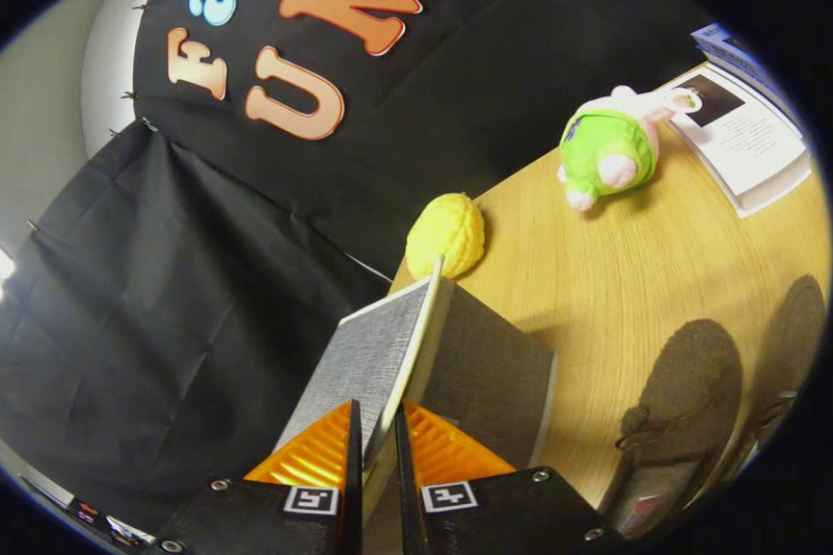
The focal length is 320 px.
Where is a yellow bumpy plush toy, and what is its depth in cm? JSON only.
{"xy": [448, 227], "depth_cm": 48.5}
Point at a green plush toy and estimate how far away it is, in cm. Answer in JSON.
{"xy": [611, 145], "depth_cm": 22.6}
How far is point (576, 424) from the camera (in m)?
0.211
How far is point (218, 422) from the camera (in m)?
0.838
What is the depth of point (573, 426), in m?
0.212
